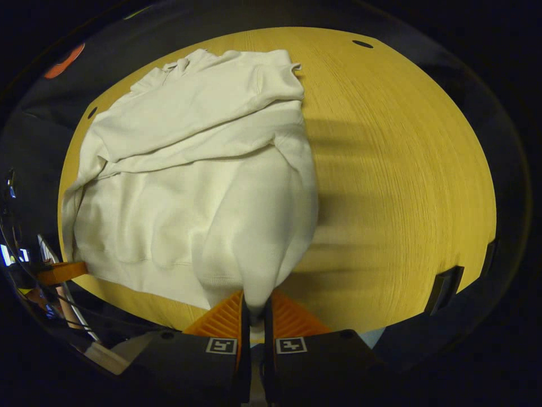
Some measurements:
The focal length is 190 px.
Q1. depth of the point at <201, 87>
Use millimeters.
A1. The camera is separated from the point at <201, 87> by 223 mm.

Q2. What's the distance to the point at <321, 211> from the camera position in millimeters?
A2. The estimated depth of the point at <321, 211> from the camera is 186 mm.

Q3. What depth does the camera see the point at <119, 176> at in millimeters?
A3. As far as I can tell, the point at <119, 176> is 213 mm from the camera.

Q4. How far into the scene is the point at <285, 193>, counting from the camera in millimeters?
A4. Looking through the camera, the point at <285, 193> is about 173 mm away.

